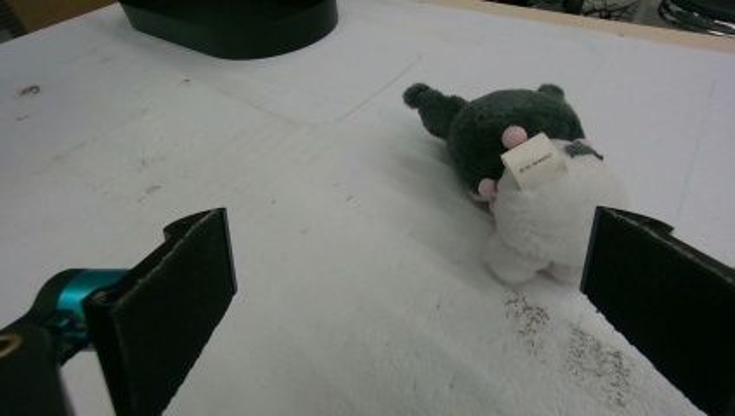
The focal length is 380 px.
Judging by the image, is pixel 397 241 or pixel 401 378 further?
pixel 397 241

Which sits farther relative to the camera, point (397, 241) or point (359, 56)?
point (359, 56)

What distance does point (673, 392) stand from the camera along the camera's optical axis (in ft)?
0.435

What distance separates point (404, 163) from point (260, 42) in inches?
8.12

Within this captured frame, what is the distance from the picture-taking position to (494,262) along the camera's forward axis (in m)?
0.162

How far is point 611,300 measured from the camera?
8.6 centimetres

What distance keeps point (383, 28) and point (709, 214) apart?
302 mm

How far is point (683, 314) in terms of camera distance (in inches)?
2.71

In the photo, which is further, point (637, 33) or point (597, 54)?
point (637, 33)

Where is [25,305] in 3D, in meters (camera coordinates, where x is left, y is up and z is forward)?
(0.168, -0.048, 0.185)

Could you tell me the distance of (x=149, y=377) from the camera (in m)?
0.061

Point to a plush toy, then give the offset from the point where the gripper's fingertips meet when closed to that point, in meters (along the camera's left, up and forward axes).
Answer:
[520, 163], offset (-0.047, 0.025, 0.025)

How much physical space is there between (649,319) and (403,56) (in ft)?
0.970

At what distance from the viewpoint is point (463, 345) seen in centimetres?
15.0

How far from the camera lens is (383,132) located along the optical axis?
25.2 cm

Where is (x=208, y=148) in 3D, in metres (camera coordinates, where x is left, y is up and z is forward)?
(0.109, 0.042, 0.261)

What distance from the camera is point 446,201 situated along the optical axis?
20.4 centimetres

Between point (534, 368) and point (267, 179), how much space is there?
172 mm
